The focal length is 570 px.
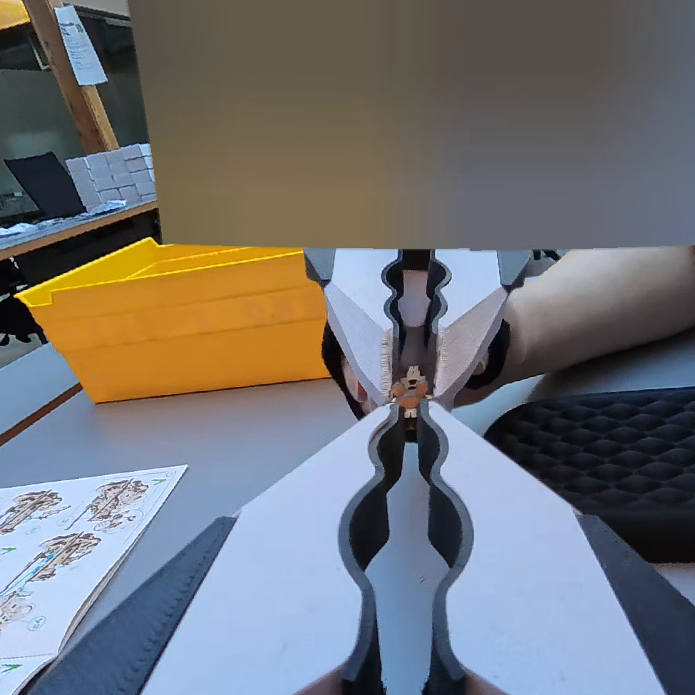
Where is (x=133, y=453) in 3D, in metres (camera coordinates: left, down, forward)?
(0.150, 0.085, 0.426)

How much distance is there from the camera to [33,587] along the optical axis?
29.3cm

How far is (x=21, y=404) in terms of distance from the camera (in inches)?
23.04

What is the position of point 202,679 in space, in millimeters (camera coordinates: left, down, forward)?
(17, 41, 65)

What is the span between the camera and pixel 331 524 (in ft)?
0.298

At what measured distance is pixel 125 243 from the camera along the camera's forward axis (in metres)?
2.904

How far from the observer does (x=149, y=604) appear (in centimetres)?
7.8

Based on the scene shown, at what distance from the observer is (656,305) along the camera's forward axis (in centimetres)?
37.5

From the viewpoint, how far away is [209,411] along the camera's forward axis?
0.469 metres

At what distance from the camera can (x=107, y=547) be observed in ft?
1.030

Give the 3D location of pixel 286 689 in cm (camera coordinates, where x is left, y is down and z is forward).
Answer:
(0.7, 4.1, 6.2)

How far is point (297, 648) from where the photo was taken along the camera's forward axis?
0.224ft
